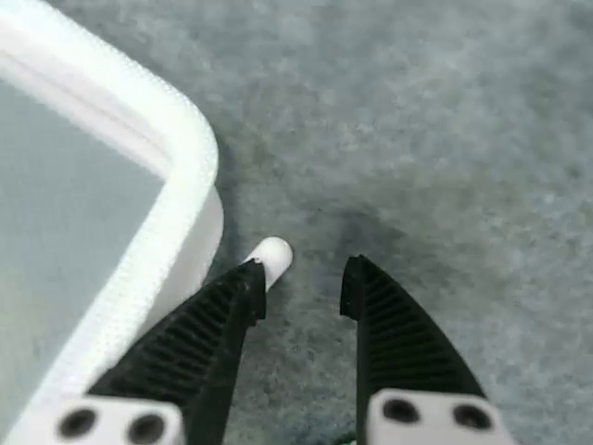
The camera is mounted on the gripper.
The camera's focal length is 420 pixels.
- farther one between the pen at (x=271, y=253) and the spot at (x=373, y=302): the pen at (x=271, y=253)
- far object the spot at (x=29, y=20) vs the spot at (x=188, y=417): the spot at (x=29, y=20)
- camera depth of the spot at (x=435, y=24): 10.0 cm
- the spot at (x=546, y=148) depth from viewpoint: 11.2 cm
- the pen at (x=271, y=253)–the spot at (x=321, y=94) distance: 4.9 cm
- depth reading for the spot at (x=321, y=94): 10.8 cm
